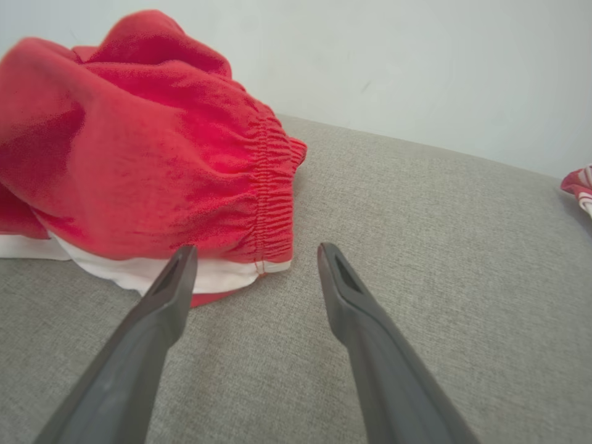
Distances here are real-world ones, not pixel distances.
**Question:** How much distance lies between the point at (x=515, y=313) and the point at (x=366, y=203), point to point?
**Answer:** 111 millimeters.

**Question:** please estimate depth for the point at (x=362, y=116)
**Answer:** 499 millimeters.

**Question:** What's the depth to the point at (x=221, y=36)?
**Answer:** 498 millimeters.

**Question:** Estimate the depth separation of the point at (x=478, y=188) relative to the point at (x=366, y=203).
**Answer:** 40 millimeters.

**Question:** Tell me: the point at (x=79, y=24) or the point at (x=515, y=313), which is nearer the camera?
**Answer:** The point at (x=515, y=313).

